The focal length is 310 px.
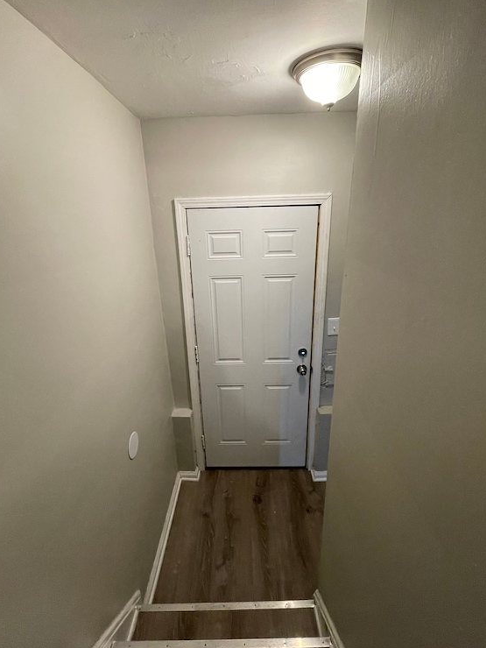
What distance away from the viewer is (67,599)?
0.99m

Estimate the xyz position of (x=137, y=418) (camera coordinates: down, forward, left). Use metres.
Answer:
(0.48, 1.61, 0.55)

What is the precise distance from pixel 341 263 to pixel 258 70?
115cm

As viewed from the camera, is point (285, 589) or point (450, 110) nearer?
point (450, 110)

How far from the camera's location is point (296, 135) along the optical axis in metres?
1.73

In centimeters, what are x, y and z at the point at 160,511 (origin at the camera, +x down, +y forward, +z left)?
(120, 205, 53)

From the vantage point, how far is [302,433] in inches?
96.7

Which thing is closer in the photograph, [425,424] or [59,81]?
[425,424]

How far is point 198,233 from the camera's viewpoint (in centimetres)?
193

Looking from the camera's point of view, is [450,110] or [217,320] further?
[217,320]

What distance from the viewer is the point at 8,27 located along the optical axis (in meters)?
0.75

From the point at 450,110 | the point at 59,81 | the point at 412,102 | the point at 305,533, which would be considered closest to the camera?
the point at 450,110

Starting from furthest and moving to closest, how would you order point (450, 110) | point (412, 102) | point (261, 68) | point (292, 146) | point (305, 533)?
point (305, 533) → point (292, 146) → point (261, 68) → point (412, 102) → point (450, 110)

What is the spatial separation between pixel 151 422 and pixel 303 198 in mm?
1616

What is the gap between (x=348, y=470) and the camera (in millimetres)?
1036

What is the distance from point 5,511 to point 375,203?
1175 mm

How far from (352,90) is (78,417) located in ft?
5.82

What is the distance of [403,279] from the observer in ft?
2.13

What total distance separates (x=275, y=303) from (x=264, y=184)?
76 centimetres

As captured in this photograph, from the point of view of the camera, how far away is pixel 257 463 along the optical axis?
2563 millimetres

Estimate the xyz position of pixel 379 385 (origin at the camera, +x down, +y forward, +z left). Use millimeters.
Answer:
(153, 786, -344)

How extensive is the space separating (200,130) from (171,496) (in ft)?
8.03

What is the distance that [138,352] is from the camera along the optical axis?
1647 mm
